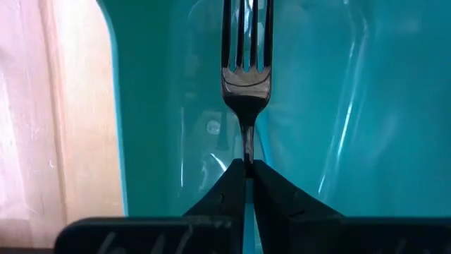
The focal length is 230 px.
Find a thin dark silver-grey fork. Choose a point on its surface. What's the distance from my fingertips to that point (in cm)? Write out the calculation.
Where the fingertips would meet: pixel (248, 169), depth: about 11.0 cm
Thin dark silver-grey fork: pixel (244, 85), depth: about 10.5 cm
Ahead = object depth - fingertip depth = 10.5 - 11.0 = -0.5 cm
Right of the fingertips: about -0.2 cm
Down from the fingertips: about -3.9 cm
Distance = sqrt(ahead^2 + right^2 + down^2) = sqrt((-0.5)^2 + (-0.2)^2 + (-3.9)^2) = 3.9 cm
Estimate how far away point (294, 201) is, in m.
0.066
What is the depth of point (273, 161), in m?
0.209
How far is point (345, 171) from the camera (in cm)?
21.2
